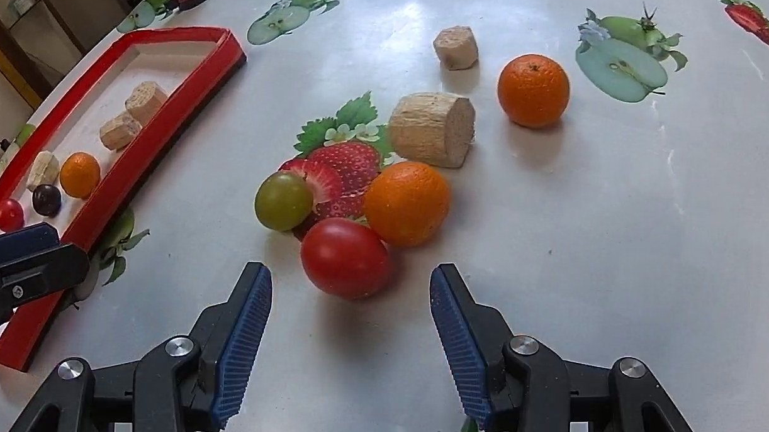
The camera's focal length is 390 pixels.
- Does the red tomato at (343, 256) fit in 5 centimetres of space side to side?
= yes
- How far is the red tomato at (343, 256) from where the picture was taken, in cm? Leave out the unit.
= 13.6
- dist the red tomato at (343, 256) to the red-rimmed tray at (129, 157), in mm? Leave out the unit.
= 163
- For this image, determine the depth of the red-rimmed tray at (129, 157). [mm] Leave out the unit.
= 217
